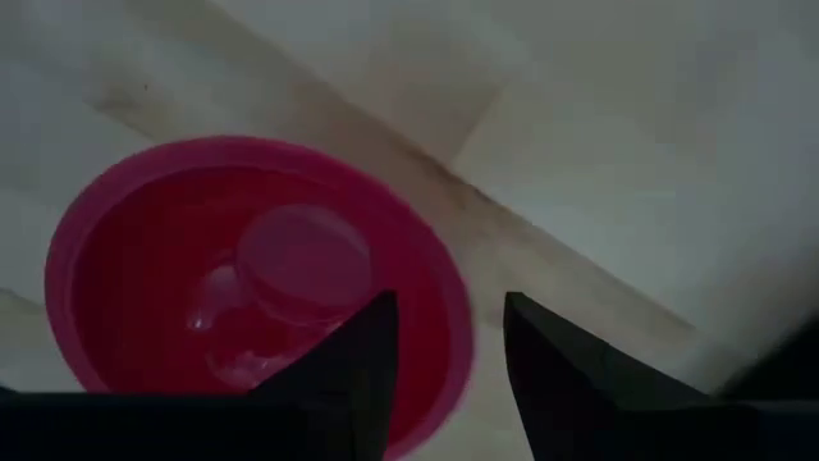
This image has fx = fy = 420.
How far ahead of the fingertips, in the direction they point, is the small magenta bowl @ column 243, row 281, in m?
roughly 0.030 m

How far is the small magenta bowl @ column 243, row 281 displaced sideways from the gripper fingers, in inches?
left: 2.7 in

